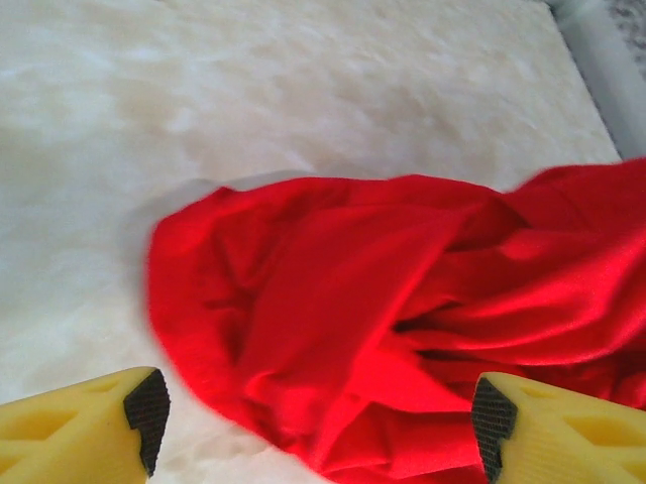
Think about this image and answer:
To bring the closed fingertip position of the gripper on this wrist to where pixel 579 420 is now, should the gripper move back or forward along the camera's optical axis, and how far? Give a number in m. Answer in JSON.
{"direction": "back", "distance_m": 0.023}

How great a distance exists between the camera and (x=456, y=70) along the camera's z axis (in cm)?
44.2

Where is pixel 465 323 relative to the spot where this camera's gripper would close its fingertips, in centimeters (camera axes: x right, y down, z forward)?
(7.1, 0.3, 9.6)

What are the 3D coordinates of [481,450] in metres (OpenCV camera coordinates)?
(0.038, 0.047, 0.091)

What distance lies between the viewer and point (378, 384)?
0.19 meters

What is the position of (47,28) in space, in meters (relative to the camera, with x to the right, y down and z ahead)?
(-0.171, -0.138, 0.250)

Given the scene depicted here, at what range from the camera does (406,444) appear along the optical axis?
8.00 inches

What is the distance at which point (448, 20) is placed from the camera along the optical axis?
469 millimetres

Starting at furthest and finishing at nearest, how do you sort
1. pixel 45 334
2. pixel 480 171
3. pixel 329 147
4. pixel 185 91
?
1. pixel 480 171
2. pixel 329 147
3. pixel 185 91
4. pixel 45 334

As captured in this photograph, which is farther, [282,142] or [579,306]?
[282,142]

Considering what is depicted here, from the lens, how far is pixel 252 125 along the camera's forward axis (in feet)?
0.97

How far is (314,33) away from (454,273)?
271mm

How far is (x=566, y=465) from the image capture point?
6.1 cm

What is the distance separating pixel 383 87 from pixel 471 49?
0.18m

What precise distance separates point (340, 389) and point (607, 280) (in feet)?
0.39

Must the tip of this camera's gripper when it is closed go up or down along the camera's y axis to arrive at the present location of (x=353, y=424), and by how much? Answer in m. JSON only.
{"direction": "down", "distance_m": 0.058}

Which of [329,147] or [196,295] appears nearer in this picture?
[196,295]

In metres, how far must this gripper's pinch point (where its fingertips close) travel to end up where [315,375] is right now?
0.09

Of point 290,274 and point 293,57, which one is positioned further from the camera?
point 293,57

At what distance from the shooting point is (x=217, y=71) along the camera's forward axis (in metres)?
0.30

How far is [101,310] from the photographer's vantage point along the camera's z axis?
215 millimetres

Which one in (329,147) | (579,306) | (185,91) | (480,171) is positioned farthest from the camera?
(480,171)

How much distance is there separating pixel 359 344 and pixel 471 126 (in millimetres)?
330

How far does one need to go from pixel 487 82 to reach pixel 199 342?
43.6 cm

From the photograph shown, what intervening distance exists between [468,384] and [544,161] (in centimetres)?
37.3

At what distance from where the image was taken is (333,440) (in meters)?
0.19

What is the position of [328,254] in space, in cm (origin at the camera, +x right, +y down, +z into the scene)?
(0.7, 0.5, 21.5)
